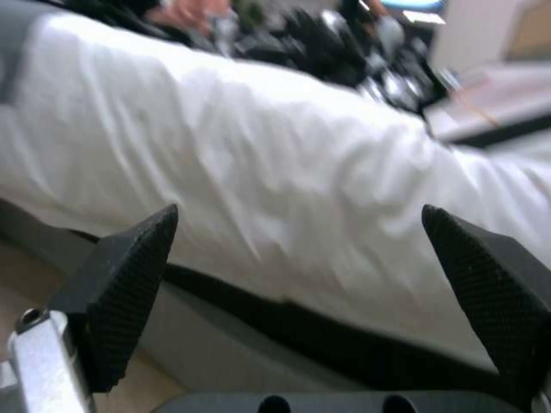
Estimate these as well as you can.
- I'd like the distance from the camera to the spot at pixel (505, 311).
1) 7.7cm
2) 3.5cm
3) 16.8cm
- 1
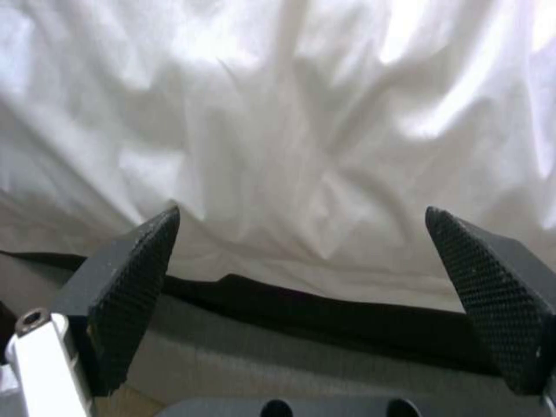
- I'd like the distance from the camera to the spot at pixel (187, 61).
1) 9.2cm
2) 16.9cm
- 2
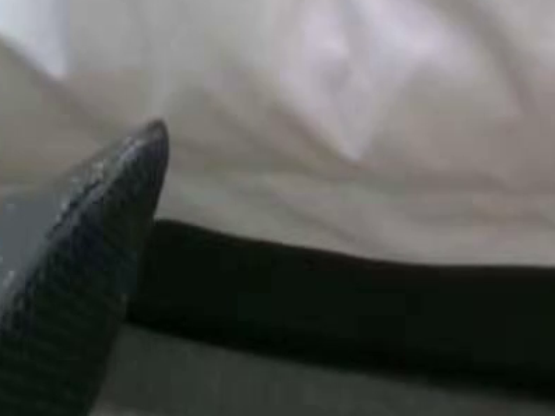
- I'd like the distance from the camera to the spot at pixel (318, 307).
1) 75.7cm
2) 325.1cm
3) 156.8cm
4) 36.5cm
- 4
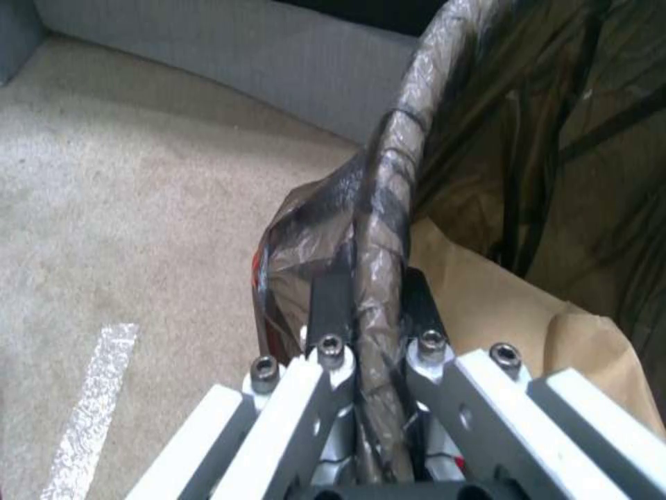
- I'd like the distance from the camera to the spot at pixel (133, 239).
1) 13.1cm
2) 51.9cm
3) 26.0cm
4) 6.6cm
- 2
